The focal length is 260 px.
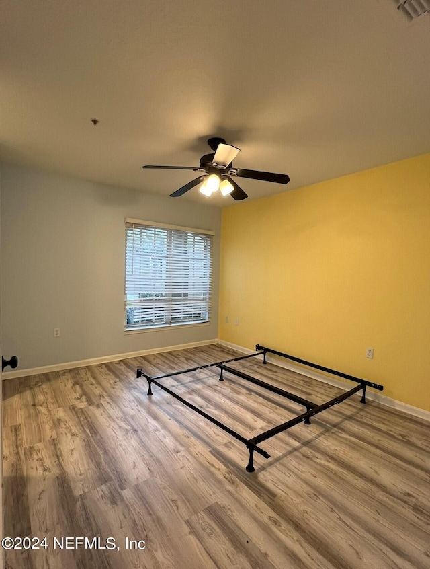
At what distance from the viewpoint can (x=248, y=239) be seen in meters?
4.39

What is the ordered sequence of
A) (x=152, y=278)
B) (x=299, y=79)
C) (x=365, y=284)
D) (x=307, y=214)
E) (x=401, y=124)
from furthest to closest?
(x=152, y=278)
(x=307, y=214)
(x=365, y=284)
(x=401, y=124)
(x=299, y=79)

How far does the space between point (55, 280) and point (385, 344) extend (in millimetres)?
3945

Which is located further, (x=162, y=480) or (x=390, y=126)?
(x=390, y=126)

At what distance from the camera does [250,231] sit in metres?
4.35

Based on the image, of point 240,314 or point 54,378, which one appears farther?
point 240,314

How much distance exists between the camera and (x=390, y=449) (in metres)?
2.05

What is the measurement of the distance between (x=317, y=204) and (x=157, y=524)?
3.46 metres

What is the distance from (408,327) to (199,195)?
10.4ft

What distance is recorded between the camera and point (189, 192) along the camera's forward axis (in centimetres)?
390

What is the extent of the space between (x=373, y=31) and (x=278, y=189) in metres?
2.41

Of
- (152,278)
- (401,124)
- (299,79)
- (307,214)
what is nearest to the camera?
(299,79)

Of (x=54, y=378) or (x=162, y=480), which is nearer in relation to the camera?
(x=162, y=480)

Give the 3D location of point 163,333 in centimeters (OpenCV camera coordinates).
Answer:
(-84, 80, 432)

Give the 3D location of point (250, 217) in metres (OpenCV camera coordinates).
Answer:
(0.58, -1.10, 4.34)

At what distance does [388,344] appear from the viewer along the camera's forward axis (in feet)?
9.16

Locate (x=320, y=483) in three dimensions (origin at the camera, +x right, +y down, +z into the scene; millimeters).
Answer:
(676, 1273, 1692)

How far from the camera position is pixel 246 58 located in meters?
1.45

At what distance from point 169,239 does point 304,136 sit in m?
2.59

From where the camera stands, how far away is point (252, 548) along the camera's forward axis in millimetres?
1287

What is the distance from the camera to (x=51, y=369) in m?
3.37

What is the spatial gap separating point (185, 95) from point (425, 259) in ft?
8.43

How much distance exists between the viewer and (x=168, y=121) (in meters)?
2.08
